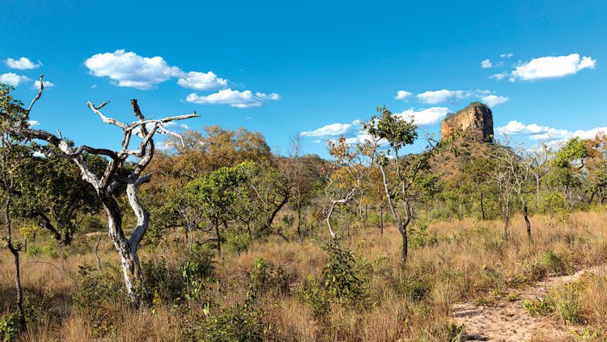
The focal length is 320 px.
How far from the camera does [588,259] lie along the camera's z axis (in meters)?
8.50

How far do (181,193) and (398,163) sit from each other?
9.44m

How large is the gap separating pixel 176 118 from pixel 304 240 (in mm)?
11711

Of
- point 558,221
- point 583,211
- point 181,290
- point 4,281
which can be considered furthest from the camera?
point 583,211

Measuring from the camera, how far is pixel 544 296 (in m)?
5.99

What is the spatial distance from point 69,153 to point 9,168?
1150 mm

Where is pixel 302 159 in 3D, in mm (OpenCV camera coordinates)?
(-78, -750, 20734)

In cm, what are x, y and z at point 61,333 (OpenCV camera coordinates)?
(-402, 269, 538)

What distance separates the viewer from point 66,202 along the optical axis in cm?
1933

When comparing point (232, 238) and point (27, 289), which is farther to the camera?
point (232, 238)

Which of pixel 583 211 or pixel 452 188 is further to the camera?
pixel 452 188

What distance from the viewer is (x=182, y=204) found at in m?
13.7

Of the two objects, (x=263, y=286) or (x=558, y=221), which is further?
(x=558, y=221)

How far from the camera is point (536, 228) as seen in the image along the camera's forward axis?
13328 mm

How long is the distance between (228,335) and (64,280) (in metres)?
8.72

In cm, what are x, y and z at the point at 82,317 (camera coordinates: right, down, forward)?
(-398, 264, 586)

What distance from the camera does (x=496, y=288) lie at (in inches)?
283

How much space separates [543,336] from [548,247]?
19.8 feet

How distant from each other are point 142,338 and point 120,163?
335cm

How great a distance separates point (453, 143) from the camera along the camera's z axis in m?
9.55

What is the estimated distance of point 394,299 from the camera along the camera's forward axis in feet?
19.9

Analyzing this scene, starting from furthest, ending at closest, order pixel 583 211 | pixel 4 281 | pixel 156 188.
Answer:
1. pixel 156 188
2. pixel 583 211
3. pixel 4 281

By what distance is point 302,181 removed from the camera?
1912 centimetres
